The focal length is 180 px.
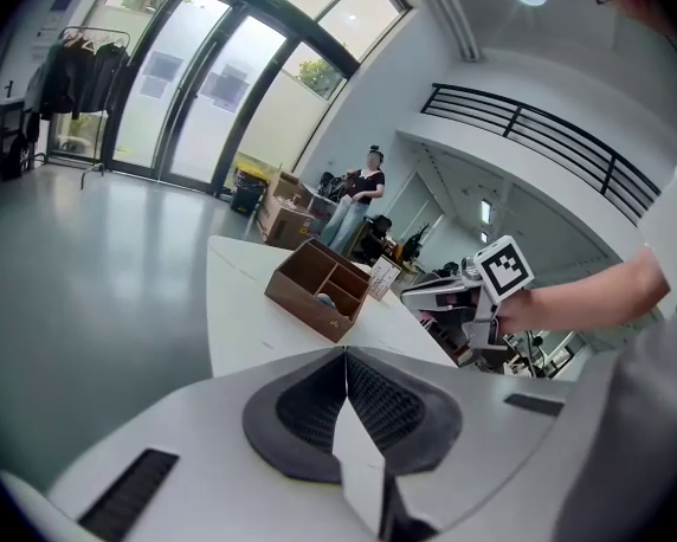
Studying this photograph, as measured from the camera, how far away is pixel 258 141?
1.996 metres

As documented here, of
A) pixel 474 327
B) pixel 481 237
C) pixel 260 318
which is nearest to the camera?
pixel 474 327

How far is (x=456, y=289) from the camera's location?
227 millimetres

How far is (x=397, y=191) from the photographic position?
373.6 centimetres

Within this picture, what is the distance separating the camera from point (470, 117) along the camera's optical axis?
1.909m

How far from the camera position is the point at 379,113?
7.250 ft

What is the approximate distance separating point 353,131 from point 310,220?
1593 mm

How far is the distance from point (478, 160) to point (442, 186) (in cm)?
300.2

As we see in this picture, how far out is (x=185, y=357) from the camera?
745 millimetres

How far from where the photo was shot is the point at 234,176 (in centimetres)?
199.9

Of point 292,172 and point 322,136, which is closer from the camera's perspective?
point 322,136

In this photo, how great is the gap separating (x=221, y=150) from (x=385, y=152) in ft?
8.628

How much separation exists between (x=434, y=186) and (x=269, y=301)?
17.900ft

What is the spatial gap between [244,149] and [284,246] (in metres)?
1.480

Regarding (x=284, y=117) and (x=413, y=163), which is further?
(x=413, y=163)

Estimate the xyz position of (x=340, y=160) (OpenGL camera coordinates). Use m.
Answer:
(0.023, 1.720, -2.495)

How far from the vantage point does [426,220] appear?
214.92 inches

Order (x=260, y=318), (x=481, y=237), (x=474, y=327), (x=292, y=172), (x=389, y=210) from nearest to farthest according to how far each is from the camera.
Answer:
(x=474, y=327) < (x=260, y=318) < (x=292, y=172) < (x=389, y=210) < (x=481, y=237)

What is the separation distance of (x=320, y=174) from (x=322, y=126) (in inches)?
28.73

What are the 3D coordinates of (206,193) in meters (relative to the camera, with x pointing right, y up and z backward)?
(-1.851, 1.062, -2.049)

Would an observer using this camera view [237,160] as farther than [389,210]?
No

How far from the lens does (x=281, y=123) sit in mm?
1972

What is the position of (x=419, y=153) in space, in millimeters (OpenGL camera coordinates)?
(1781, 2579, -3268)
